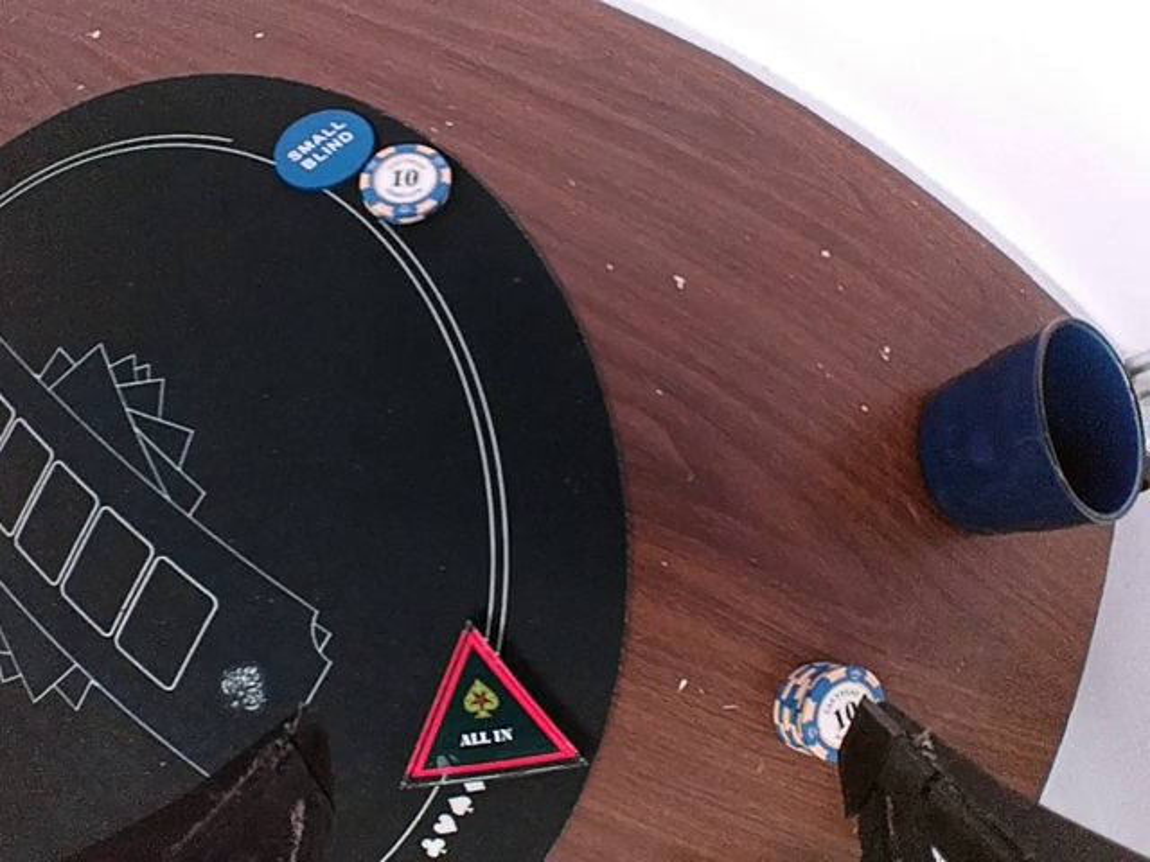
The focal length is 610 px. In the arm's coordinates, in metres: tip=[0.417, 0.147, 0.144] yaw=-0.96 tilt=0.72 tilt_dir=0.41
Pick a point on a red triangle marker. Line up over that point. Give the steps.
Red triangle marker: pixel (486, 728)
Where the gripper would land: (532, 672)
Gap right in the image ≈ -0.018 m
Gap up in the image ≈ -0.020 m
Image right, in the arm's axes = (cos(yaw), sin(yaw)) = (cos(-0.96), sin(-0.96)) = (0.574, -0.819)
Image up, in the arm's axes = (-sin(yaw), cos(yaw)) = (0.819, 0.574)
Move = gap right · image right + gap up · image up = -0.018 · (0.574, -0.819) + (-0.020) · (0.819, 0.574) = (-0.027, 0.003) m
Target = tip + move = (0.417, 0.147) + (-0.027, 0.003) = (0.390, 0.150) m
Length of the move = √((-0.027)² + 0.003²) = 0.027 m
Lined up before moving (within 0.02 m)? 0.027 ≥ 0.02, so no
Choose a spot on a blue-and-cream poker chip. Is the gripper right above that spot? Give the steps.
Blue-and-cream poker chip: pixel (405, 184)
Where the gripper would land: (532, 672)
Gap right in the image ≈ -0.060 m
Gap up in the image ≈ 0.198 m
Image right, in the arm's axes = (cos(yaw), sin(yaw)) = (cos(-0.96), sin(-0.96)) = (0.574, -0.819)
Image up, in the arm's axes = (-sin(yaw), cos(yaw)) = (0.819, 0.574)
Move = gap right · image right + gap up · image up = -0.060 · (0.574, -0.819) + 0.198 · (0.819, 0.574) = (0.128, 0.163) m
Target = tip + move = (0.417, 0.147) + (0.128, 0.163) = (0.545, 0.310) m
Length of the move = √(0.128² + 0.163²) = 0.207 m
Lined up (within 0.02 m)? 0.207 ≥ 0.02, so no
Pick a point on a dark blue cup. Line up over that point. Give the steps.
Dark blue cup: pixel (1032, 444)
Where the gripper would land: (532, 672)
Gap right in the image ≈ 0.181 m
Gap up in the image ≈ 0.072 m
Image right, in the arm's axes = (cos(yaw), sin(yaw)) = (cos(-0.96), sin(-0.96)) = (0.574, -0.819)
Image up, in the arm's axes = (-sin(yaw), cos(yaw)) = (0.819, 0.574)
Move = gap right · image right + gap up · image up = 0.181 · (0.574, -0.819) + 0.072 · (0.819, 0.574) = (0.163, -0.107) m
Target = tip + move = (0.417, 0.147) + (0.163, -0.107) = (0.580, 0.040) m
Length of the move = √(0.163² + (-0.107)²) = 0.195 m
Lined up before moving (within 0.02 m)? 0.195 ≥ 0.02, so no
